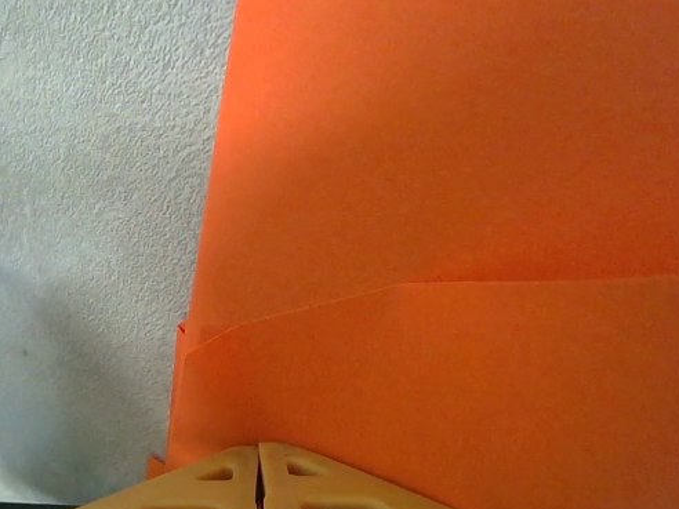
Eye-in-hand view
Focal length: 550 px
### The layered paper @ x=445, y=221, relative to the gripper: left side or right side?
Right

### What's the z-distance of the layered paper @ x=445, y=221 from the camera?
About 5.9 cm

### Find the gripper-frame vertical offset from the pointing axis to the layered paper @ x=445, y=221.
Up 5.1 cm

